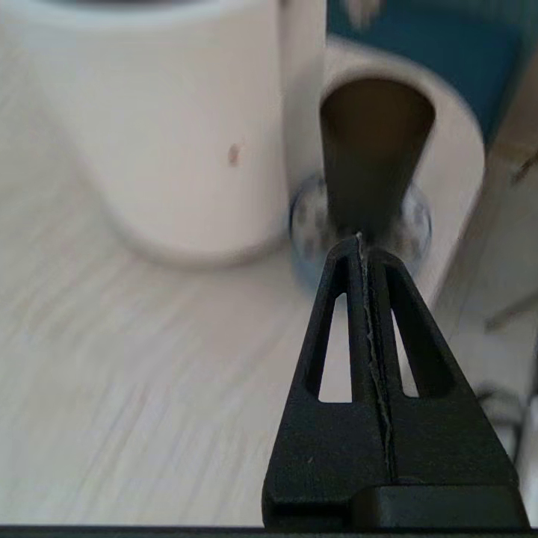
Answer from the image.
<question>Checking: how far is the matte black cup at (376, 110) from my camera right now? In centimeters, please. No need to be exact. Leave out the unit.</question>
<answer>35</answer>
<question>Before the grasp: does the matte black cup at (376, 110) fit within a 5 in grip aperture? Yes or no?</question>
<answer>yes</answer>
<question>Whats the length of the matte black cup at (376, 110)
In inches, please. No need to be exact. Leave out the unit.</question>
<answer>5</answer>
